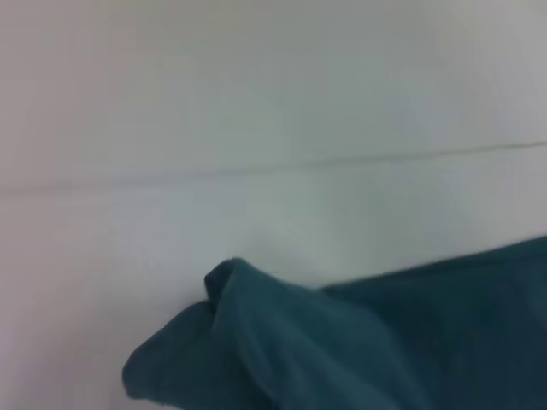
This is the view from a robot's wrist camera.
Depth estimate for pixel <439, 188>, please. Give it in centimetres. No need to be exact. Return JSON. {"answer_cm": 41}
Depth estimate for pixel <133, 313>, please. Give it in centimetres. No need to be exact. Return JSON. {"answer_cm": 31}
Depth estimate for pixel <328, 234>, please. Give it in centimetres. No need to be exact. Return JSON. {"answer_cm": 36}
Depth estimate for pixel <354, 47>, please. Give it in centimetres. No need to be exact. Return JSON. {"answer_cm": 51}
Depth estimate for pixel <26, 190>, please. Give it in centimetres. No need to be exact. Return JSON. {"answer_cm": 35}
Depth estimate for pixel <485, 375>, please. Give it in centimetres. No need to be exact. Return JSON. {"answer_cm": 31}
